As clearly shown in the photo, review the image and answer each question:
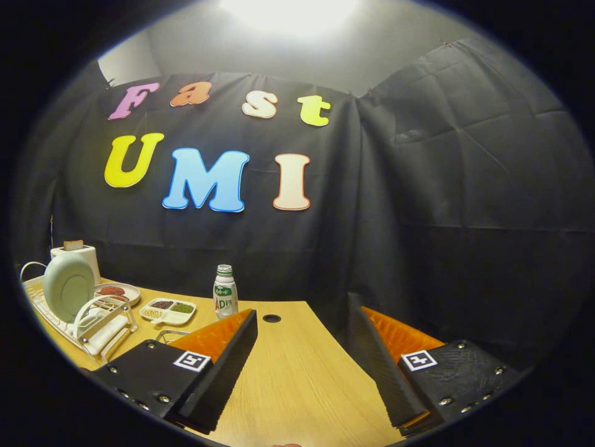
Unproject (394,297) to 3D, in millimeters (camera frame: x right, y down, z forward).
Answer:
(360, 316, 650)

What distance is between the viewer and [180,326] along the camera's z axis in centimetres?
38.6

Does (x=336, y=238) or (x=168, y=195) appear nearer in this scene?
(x=168, y=195)

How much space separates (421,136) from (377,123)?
0.327 m

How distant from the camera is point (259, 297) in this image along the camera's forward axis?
816mm

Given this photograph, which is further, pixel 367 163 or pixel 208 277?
pixel 367 163

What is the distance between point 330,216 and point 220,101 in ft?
2.963

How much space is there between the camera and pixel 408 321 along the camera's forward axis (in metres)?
0.565

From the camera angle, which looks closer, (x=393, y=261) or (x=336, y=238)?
(x=393, y=261)

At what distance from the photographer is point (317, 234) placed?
0.913 meters

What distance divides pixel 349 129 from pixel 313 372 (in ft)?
3.975

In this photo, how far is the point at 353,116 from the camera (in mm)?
1035

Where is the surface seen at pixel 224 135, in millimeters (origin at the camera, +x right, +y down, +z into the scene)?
(-345, -471, 827)

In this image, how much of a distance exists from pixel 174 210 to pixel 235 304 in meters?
0.533

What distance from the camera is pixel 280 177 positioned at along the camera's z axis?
0.903 m

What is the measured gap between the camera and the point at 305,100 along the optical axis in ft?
3.234

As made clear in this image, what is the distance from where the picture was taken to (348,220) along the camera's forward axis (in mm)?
938
